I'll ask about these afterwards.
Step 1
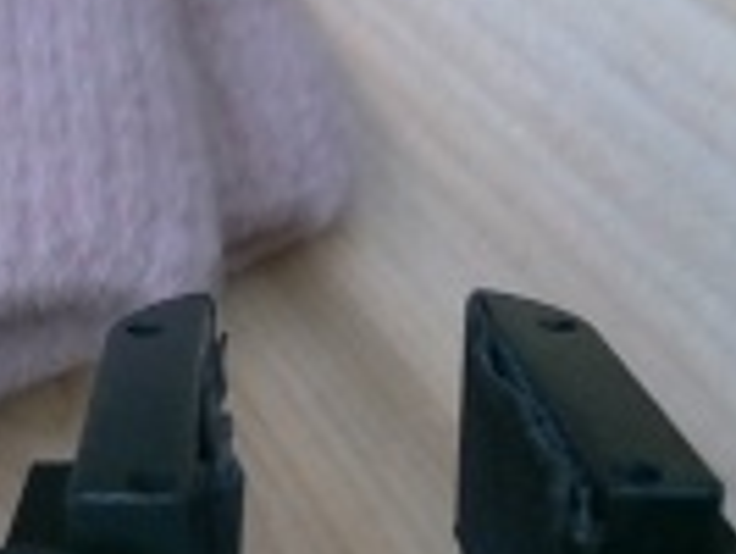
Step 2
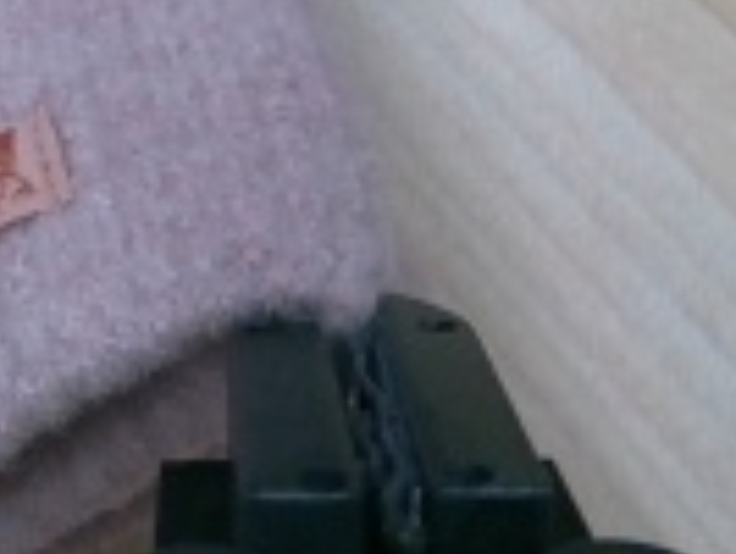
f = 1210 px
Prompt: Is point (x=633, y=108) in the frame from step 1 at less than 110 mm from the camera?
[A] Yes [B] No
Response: [B]

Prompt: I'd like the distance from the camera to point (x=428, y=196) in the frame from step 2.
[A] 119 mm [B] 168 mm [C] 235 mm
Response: [B]

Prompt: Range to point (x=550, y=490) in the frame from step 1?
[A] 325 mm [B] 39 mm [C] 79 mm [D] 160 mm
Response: [C]

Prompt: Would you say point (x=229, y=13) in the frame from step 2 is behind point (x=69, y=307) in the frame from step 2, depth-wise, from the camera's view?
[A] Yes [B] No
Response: [A]

